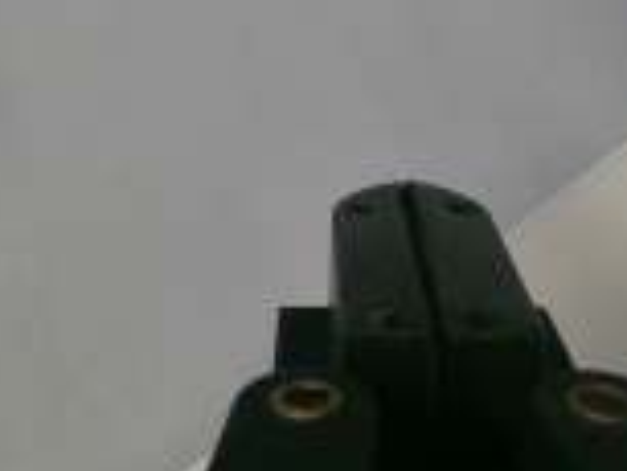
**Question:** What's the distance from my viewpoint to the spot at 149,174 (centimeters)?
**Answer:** 20.5

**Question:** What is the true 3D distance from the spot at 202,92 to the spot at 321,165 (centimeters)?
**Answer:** 3.6

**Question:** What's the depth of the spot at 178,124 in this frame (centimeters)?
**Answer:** 20.8

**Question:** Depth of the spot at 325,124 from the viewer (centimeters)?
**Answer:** 19.7

